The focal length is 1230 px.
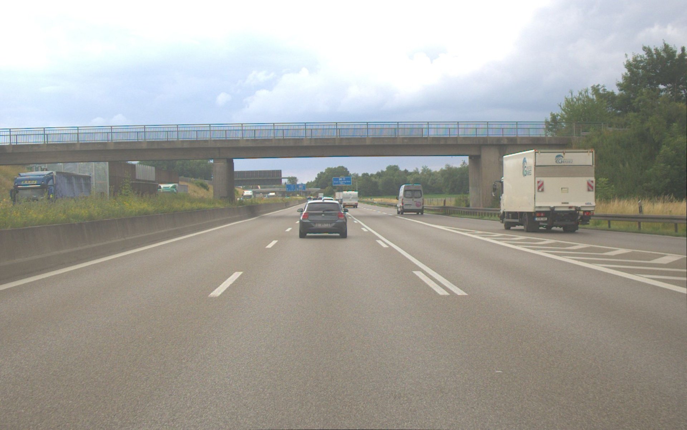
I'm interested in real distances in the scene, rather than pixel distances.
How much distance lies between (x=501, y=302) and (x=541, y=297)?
43.3 inches

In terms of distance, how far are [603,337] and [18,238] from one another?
44.7 feet

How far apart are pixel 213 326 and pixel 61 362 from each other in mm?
3167

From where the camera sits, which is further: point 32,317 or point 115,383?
point 32,317

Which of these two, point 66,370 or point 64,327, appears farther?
point 64,327

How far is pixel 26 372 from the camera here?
35.1 ft

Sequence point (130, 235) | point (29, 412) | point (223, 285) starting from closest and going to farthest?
point (29, 412) → point (223, 285) → point (130, 235)

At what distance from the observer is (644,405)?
352 inches

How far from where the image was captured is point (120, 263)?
27706mm

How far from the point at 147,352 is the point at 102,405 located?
10.00 feet

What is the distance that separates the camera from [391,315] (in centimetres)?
1565

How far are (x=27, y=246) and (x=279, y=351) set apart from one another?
13.3 meters

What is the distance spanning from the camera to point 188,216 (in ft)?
165

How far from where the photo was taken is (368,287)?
2024 centimetres

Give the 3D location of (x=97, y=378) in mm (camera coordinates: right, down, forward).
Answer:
(-2047, 1396, 10305)

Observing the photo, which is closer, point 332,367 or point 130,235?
point 332,367

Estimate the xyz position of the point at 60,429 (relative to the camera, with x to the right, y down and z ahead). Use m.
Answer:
(-1.86, 1.44, 8.13)

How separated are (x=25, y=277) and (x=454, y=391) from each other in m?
15.4

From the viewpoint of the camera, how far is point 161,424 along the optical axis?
827 cm

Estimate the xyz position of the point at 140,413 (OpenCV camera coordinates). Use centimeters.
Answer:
(-141, 141, 861)

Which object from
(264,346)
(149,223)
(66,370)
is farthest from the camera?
(149,223)

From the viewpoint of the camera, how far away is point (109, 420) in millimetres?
8318

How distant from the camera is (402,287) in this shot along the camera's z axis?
66.7 ft
